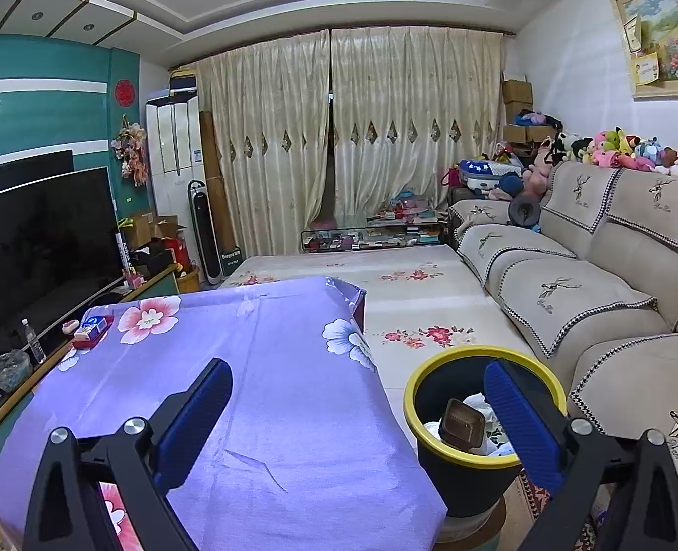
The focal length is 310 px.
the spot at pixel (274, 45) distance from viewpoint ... 234 cm
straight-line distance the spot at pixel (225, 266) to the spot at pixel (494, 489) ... 277 cm
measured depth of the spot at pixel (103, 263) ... 171 cm
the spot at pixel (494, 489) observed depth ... 33 cm
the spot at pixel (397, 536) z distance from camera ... 18 cm
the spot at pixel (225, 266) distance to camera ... 275 cm
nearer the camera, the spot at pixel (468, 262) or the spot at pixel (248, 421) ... the spot at pixel (248, 421)
